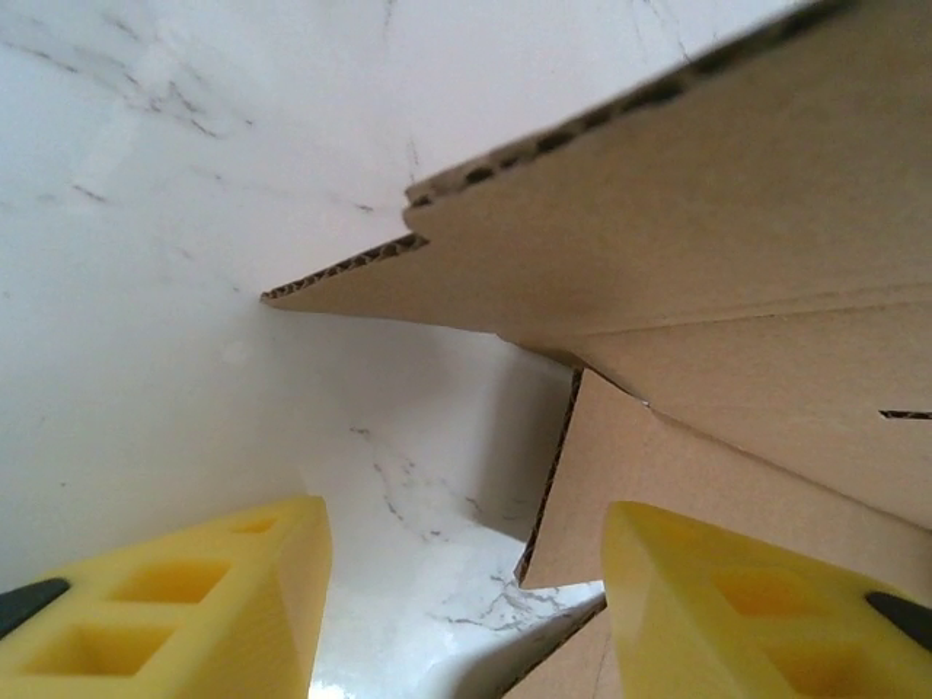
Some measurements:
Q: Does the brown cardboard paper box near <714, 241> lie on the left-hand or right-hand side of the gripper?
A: right
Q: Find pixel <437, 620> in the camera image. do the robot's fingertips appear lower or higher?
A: higher
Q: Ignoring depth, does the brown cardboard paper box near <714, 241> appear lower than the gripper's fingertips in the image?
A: no
